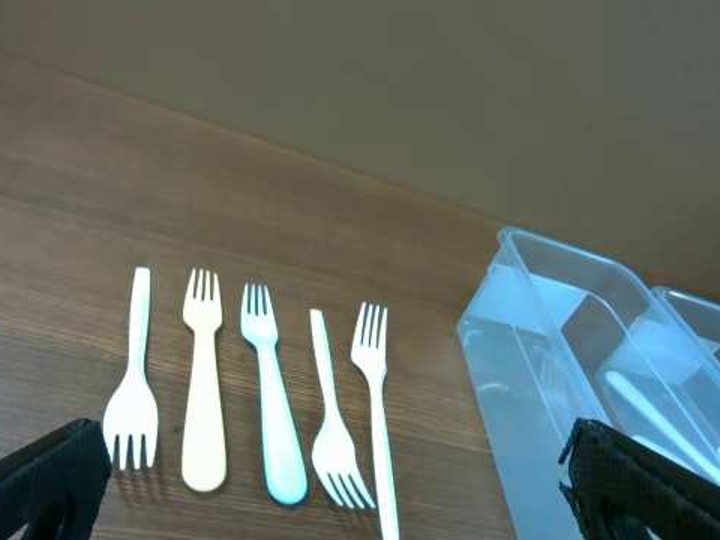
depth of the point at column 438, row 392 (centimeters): 35.9
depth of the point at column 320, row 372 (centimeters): 32.8
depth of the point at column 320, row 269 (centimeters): 42.3
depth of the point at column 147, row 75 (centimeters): 53.3
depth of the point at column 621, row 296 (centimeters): 41.2
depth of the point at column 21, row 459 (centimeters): 7.2
